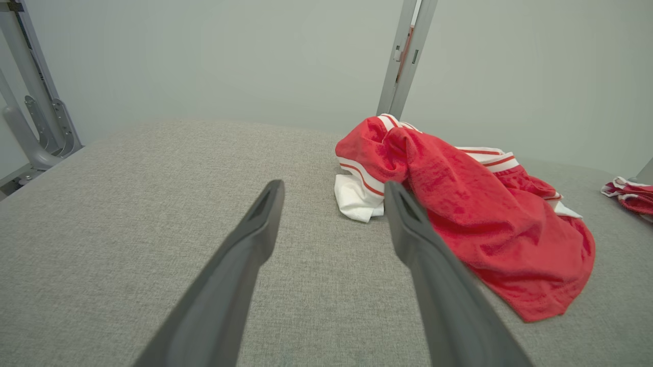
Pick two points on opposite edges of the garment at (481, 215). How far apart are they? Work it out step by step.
True size ≈ 26.5 cm
Opposite edges: (346, 135), (588, 278)
Size in pixels = sqrt((588 - 346)^2 + (278 - 135)^2) = 281 px
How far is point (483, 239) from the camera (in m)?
0.215
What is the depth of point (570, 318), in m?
0.202
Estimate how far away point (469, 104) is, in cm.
72.5
